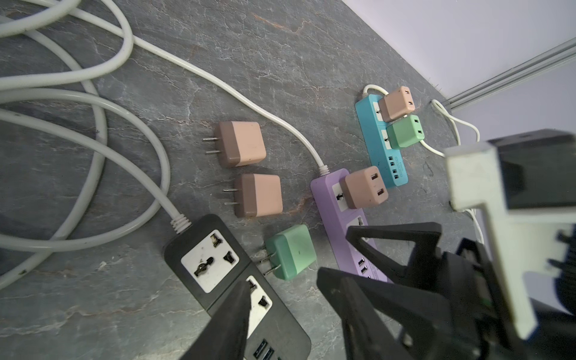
Laterally, the purple power strip @ (339, 216) lies away from the gripper tips by 0.06 metres to the right.
Laterally, the blue power strip @ (385, 156) lies away from the gripper tips by 0.16 metres to the right.
Distance from the claw tips to the green plug @ (289, 246) is estimated at 0.12 metres.
